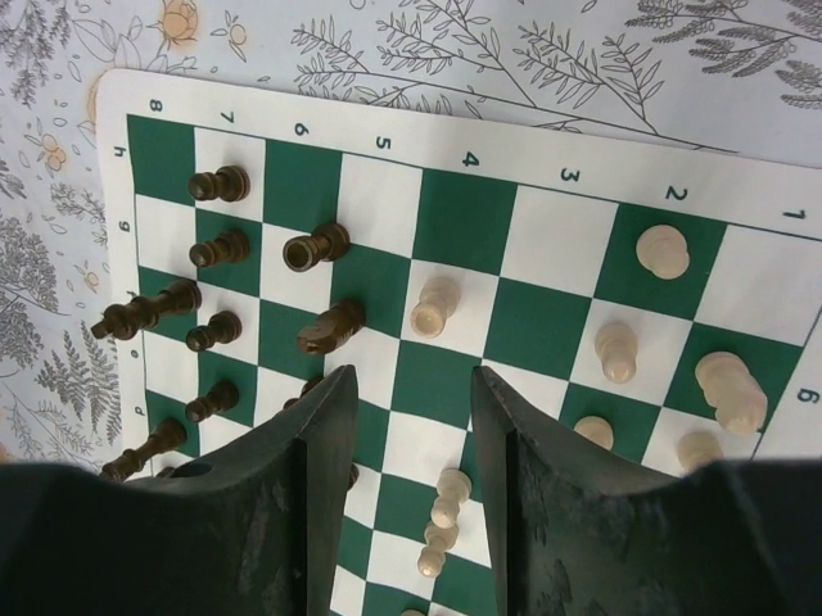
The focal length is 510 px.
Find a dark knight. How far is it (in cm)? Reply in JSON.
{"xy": [332, 327], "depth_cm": 20.4}
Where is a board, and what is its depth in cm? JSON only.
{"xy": [469, 218], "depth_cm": 20.0}
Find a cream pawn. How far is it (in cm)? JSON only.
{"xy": [436, 307], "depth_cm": 18.6}
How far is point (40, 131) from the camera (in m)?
0.256
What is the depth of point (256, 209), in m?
0.229
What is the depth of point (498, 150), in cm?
18.9
